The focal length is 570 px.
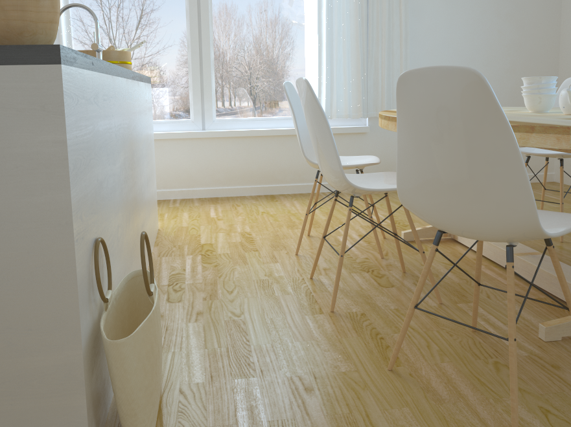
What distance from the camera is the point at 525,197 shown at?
138 cm

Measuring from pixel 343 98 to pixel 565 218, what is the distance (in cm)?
310

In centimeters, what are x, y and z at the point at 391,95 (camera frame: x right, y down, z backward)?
(87, -97, -467)

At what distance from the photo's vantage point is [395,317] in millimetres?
2184

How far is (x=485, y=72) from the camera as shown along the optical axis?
4.83 metres

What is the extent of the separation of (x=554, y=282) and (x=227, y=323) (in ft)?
4.29

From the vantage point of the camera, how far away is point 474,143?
140 cm

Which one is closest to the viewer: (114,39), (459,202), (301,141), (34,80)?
(34,80)

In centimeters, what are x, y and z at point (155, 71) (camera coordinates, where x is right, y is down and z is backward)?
(-104, -114, -451)

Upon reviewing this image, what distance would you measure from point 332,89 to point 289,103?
1786 millimetres

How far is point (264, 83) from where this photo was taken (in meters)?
4.66

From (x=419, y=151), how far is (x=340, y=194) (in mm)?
3172

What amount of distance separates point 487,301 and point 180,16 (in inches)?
130

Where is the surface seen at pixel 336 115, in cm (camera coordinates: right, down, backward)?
(41, -79, -458)

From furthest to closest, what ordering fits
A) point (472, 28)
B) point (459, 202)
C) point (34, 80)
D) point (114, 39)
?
point (472, 28) → point (114, 39) → point (459, 202) → point (34, 80)

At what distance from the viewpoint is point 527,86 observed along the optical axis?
100 inches

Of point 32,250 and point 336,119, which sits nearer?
point 32,250

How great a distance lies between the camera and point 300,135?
289 cm

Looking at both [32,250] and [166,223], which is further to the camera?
[166,223]

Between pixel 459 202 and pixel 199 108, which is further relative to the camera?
pixel 199 108

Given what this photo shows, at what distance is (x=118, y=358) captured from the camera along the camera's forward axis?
1.27 metres

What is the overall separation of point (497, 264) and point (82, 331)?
6.91ft

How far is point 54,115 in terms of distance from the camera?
1155mm
